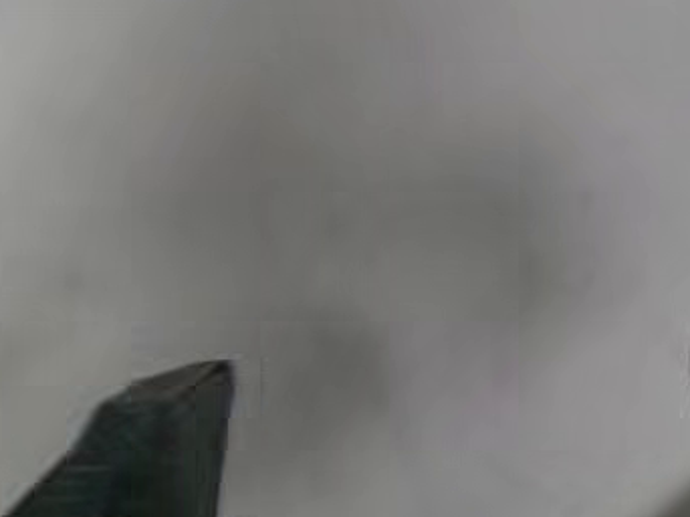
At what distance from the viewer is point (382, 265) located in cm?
15.8

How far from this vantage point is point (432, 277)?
0.156 metres

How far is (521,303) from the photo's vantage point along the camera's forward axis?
0.502 ft

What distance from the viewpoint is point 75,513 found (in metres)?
0.065

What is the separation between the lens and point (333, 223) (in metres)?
0.161

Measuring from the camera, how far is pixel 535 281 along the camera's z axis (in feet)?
0.503

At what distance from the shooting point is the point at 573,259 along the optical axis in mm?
153

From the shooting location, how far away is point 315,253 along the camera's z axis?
0.160m

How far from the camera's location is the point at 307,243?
160 mm
